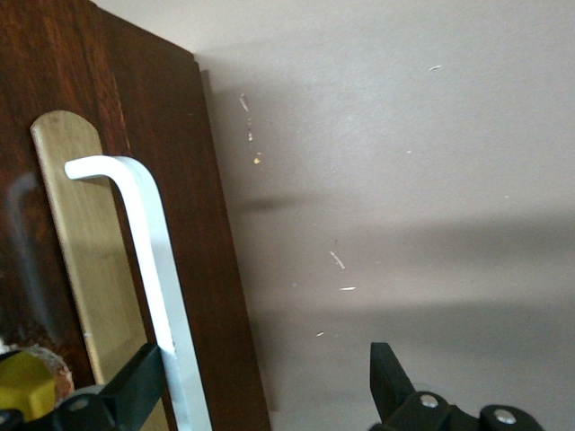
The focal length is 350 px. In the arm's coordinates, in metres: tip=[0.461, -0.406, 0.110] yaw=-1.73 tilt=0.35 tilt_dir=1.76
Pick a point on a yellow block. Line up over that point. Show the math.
Yellow block: at (27, 382)
Where the gripper would land: (325, 269)
Gap right in the picture ≈ -0.077 m
Gap up in the picture ≈ 0.007 m (measured in the arm's xy plane; from this camera angle, the point appears below the landing spot)
Picture right, in the arm's axes = (cos(yaw), sin(yaw)) = (cos(-1.73), sin(-1.73)) = (-0.159, -0.987)
Picture up, in the arm's axes = (-sin(yaw), cos(yaw)) = (0.987, -0.159)
Move = gap right · picture right + gap up · picture up = -0.077 · (-0.159, -0.987) + 0.007 · (0.987, -0.159) = (0.019, 0.075) m
New position = tip + move = (0.461, -0.406) + (0.019, 0.075) = (0.480, -0.331) m
Distance to move = √(0.019² + 0.075²) = 0.077 m
Lined up before moving (within 0.02 m)? 0.077 ≥ 0.02, so no
